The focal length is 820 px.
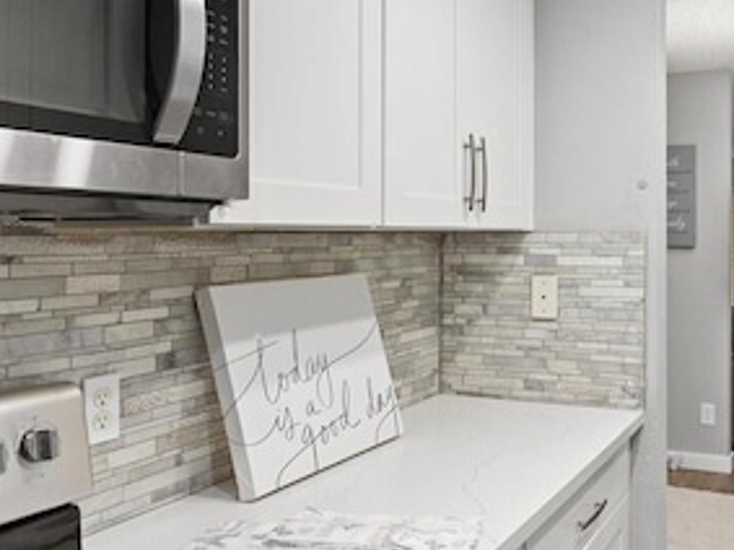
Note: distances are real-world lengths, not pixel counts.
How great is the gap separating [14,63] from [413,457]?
1162 millimetres

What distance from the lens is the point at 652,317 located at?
2.10 metres

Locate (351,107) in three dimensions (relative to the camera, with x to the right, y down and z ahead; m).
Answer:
(-0.02, -0.30, 1.48)

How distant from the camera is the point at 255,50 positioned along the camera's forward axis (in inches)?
49.5

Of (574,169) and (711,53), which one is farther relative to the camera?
(711,53)

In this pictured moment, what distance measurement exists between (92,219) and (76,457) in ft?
1.18

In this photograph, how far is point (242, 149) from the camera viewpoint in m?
1.12

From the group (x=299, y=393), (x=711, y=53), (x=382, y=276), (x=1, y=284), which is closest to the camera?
(x=1, y=284)

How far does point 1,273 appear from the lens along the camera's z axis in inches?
51.5

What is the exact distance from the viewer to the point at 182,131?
101cm

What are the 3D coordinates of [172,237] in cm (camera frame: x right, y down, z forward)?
(-33, -7, 158)

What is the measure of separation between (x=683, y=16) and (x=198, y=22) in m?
3.27

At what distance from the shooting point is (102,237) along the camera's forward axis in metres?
1.45

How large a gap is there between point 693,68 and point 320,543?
14.1 ft

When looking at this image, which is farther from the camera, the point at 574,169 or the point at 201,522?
the point at 574,169

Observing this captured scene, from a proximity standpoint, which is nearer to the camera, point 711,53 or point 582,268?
point 582,268

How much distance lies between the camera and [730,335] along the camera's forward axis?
173 inches

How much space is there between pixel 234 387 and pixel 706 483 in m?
3.48

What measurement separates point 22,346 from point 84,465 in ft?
0.64

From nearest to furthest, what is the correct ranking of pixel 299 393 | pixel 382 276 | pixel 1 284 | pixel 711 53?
pixel 1 284 < pixel 299 393 < pixel 382 276 < pixel 711 53

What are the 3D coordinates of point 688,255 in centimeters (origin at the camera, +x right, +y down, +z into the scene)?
(189, -11, 458)

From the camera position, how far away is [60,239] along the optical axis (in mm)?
1387

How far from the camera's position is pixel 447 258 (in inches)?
93.8
